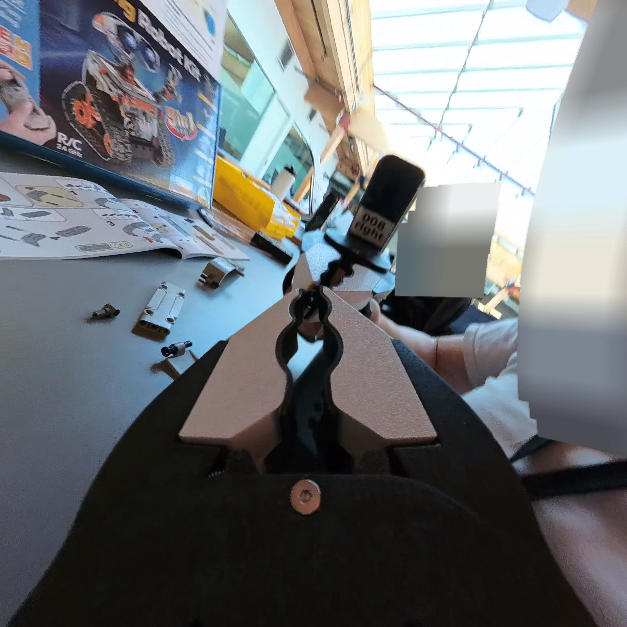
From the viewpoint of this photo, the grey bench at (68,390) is 13.6 cm away.
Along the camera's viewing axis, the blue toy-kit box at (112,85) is 32.9 cm out.
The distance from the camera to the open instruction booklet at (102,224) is 26.3 cm.
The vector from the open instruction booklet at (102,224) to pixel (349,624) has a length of 34.0 cm.
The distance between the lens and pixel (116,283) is 22.4 cm.
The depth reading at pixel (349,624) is 3.7 cm.
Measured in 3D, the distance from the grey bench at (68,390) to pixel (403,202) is 27.0 cm.
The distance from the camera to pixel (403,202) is 23.7 cm.
